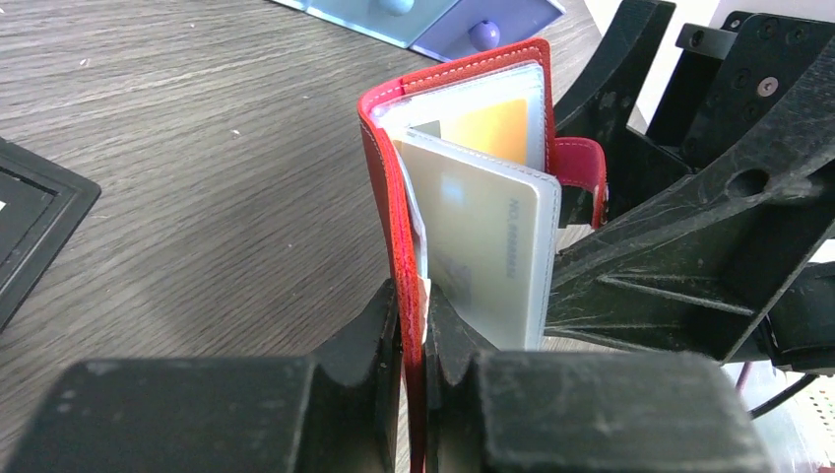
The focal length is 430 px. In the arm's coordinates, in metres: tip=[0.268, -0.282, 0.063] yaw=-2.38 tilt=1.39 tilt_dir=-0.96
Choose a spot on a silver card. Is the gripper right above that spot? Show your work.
Silver card: at (482, 245)
Spot straight below the gripper: (335, 320)
Error right in the picture ≈ -0.008 m, ignoring height (the point only appears right of the landing spot because of the viewpoint)
Error up in the picture ≈ 0.000 m
Picture right, in the arm's axes = (cos(yaw), sin(yaw)) = (cos(-2.38), sin(-2.38)) = (-0.724, -0.690)
Picture up, in the arm's axes = (-sin(yaw), cos(yaw)) = (0.690, -0.724)
Move = error right × picture right + error up × picture up = -0.008 × (-0.724, -0.690) + 0.000 × (0.690, -0.724) = (0.006, 0.006) m
Target = tip + move = (0.268, -0.282) + (0.006, 0.006) = (0.274, -0.276) m
Length of the move = √(0.006² + 0.006²) = 0.008 m
Lined up (within 0.02 m)? 0.008 < 0.02, so yes
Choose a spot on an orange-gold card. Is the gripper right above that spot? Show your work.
Orange-gold card: at (498, 128)
Spot straight below the gripper: (335, 320)
Error right in the picture ≈ 0.008 m
Error up in the picture ≈ 0.050 m
Picture right, in the arm's axes = (cos(yaw), sin(yaw)) = (cos(-2.38), sin(-2.38)) = (-0.724, -0.690)
Picture up, in the arm's axes = (-sin(yaw), cos(yaw)) = (0.690, -0.724)
Move = error right × picture right + error up × picture up = 0.008 × (-0.724, -0.690) + 0.050 × (0.690, -0.724) = (0.029, -0.042) m
Target = tip + move = (0.268, -0.282) + (0.029, -0.042) = (0.297, -0.324) m
Length of the move = √(0.029² + (-0.042)²) = 0.051 m
Lined up (within 0.02 m)? 0.051 ≥ 0.02, so no
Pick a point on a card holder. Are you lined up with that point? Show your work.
Card holder: at (394, 197)
Spot straight below the gripper: (335, 320)
Error right in the picture ≈ -0.035 m, ignoring height (the point only appears right of the landing spot because of the viewpoint)
Error up in the picture ≈ 0.007 m
Picture right, in the arm's axes = (cos(yaw), sin(yaw)) = (cos(-2.38), sin(-2.38)) = (-0.724, -0.690)
Picture up, in the arm's axes = (-sin(yaw), cos(yaw)) = (0.690, -0.724)
Move = error right × picture right + error up × picture up = -0.035 × (-0.724, -0.690) + 0.007 × (0.690, -0.724) = (0.030, 0.019) m
Target = tip + move = (0.268, -0.282) + (0.030, 0.019) = (0.298, -0.263) m
Length of the move = √(0.030² + 0.019²) = 0.036 m
Lined up (within 0.02 m)? 0.036 ≥ 0.02, so no
